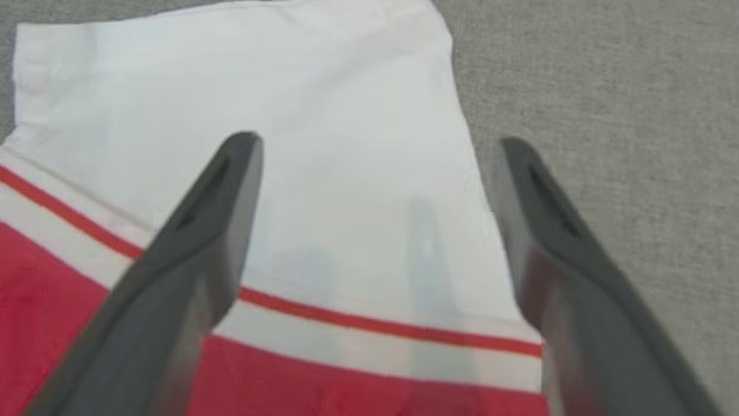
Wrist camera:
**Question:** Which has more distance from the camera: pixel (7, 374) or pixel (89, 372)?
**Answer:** Pixel (7, 374).

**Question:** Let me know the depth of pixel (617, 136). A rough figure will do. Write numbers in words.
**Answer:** Eighteen centimetres.

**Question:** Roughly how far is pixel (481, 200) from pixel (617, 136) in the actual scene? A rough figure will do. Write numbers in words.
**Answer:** Five centimetres.

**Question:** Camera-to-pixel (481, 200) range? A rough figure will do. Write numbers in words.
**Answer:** Seventeen centimetres.

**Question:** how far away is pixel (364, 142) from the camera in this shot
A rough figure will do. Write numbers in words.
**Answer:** Eighteen centimetres.

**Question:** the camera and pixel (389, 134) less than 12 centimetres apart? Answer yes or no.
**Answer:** No.

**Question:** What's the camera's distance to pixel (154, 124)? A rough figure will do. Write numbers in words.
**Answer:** Seventeen centimetres.

